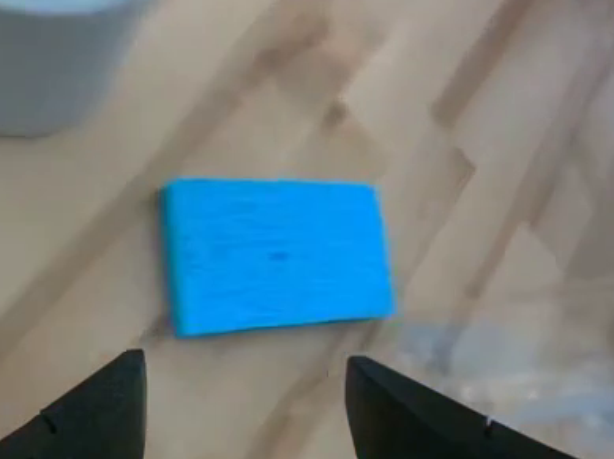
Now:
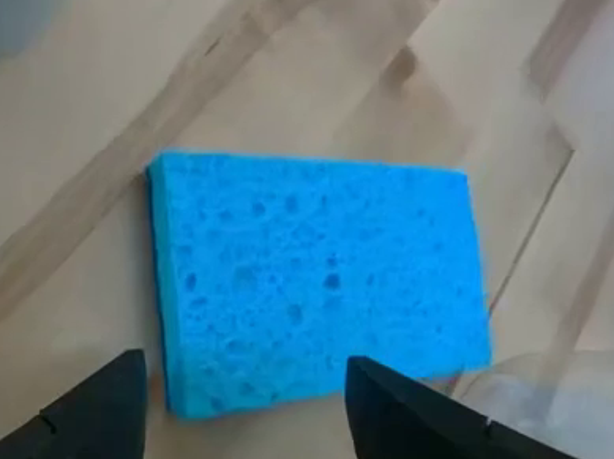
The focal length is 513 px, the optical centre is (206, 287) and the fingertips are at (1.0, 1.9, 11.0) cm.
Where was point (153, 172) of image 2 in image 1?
[165, 192]
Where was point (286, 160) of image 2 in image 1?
[253, 181]
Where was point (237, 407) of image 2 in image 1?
[219, 329]
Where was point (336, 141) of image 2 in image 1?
[288, 168]
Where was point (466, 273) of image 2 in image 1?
[372, 254]
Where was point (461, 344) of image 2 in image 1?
[370, 298]
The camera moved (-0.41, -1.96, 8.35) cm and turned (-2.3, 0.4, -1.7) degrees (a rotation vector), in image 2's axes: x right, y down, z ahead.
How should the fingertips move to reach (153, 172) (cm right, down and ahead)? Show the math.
In image 1: (165, 192)
Lens distortion: small
Corrected for the turn = (165, 192) rotated by (2.3, -0.4, 1.7) degrees = (164, 169)
Parallax in x = 164 - 153 = 11 px
Pixels from centre = 164 - 206 = -42 px
Depth = (focal length * move right - pixels from centre * move ahead) / parallax = (513 * (-0.41) - (-42) * 8.35) / 11 = (-210.33 - (-350.7)) / 11 = 140.37 / 11 = 12.8 cm
Right of the camera = (x - centre x) * depth / focal length = (153 - 206) * 12.8 / 513 = -1.3 cm
Down from the camera = (y - centre y) * depth / focal length = (172 - 287) * 12.8 / 513 = -2.9 cm
Offset = (right, down, depth) - fingertips = (-1.3, -2.9, 12.8) - (1.0, 1.9, 11.0) = (-2.3, -4.8, 1.8) cm
Is that point where the fingertips would close? no
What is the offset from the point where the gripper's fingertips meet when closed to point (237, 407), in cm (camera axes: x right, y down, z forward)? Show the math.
In image 1: (219, 329)
Lens distortion: small
Corrected for the turn = (219, 329) rotated by (2.3, -0.4, 1.7) degrees = (214, 309)
Parallax in y = 309 - 407 = -98 px
Pixels from centre = 309 - 287 = 22 px
Depth = (focal length * move down - pixels from centre * move ahead) / parallax = (513 * (-1.96) - 22 * 8.35) / (-98) = (-1005.48 - 183.7) / (-98) = -1189.18 / (-98) = 12.1 cm
Right of the camera = (x - centre x) * depth / focal length = (237 - 206) * 12.1 / 513 = 0.7 cm
Down from the camera = (y - centre y) * depth / focal length = (407 - 287) * 12.1 / 513 = 2.8 cm
Offset = (right, down, depth) - fingertips = (0.7, 2.8, 12.1) - (1.0, 1.9, 11.0) = (-0.3, 0.9, 1.1) cm
Is that point where the fingertips would close? maybe
